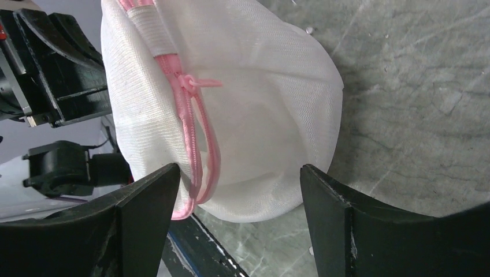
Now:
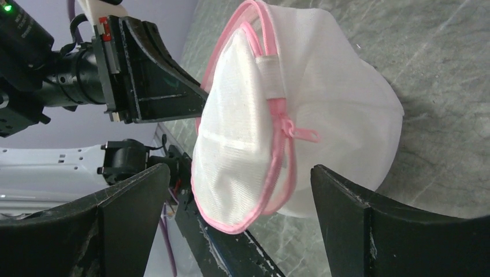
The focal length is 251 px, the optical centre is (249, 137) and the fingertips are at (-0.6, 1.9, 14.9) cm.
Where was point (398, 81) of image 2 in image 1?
[343, 45]
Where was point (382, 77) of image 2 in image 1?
[314, 39]
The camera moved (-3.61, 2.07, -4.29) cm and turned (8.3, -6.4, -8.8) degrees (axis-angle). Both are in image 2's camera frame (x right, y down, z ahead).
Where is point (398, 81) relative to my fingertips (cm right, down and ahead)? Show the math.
Match in image 1: (343, 45)
Lens distortion: small
Corrected for the turn = (343, 45) rotated by (-8.3, 6.4, 8.8) degrees = (383, 98)
Disparity in y = 98 - 81 = 17 px
Pixels from centre = 98 - 137 = -39 px
Depth = (focal length * move down - pixels from centre * move ahead) / disparity = (251 * 2.07 - (-39) * (-4.29)) / 17 = (519.57 - 167.31) / 17 = 352.26 / 17 = 20.7 cm
Right of the camera ~ 12.4 cm
Down from the camera ~ -4.7 cm
From the fingertips = (right, down, depth) - fingertips = (12.4, -4.7, 20.7) - (-0.6, 1.9, 14.9) = (13.0, -6.6, 5.8) cm
Would the fingertips close on that exact spot? no
